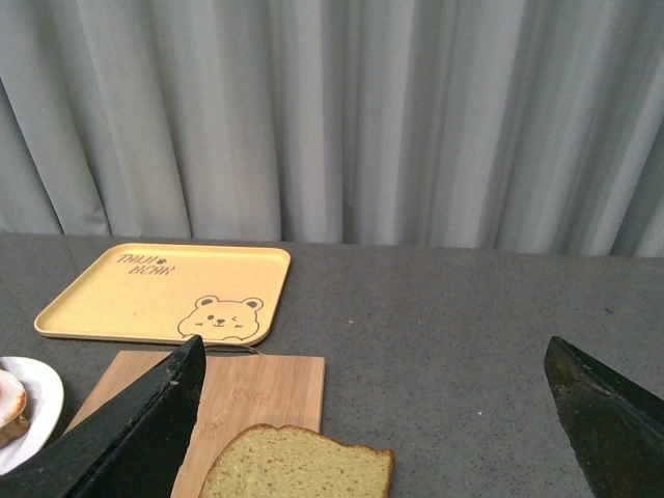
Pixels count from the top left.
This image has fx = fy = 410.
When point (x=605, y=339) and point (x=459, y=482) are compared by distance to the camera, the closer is point (x=459, y=482).
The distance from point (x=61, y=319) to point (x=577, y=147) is 30.6 inches.
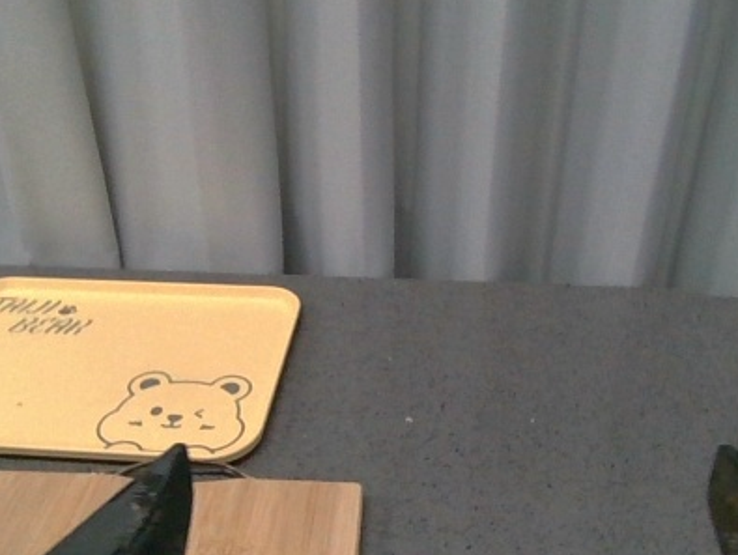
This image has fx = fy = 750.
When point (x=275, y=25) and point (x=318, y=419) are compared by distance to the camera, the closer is point (x=318, y=419).
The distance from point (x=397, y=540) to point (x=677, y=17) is 18.1 inches.
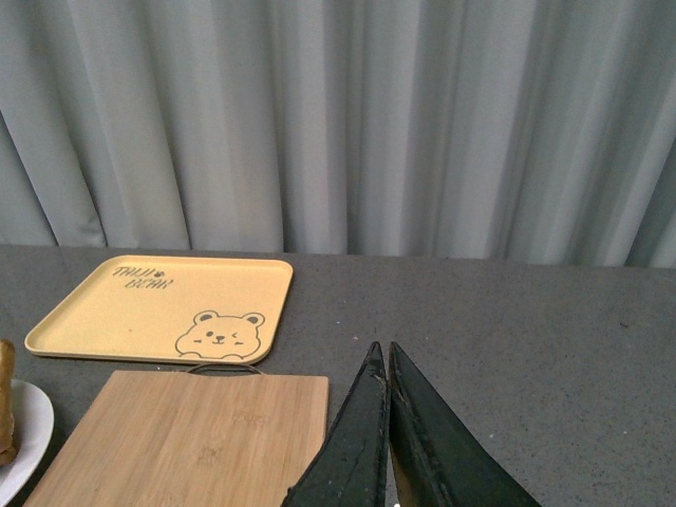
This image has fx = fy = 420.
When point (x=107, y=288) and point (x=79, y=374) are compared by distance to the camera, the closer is point (x=79, y=374).
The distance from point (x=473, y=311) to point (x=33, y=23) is 28.1 inches.
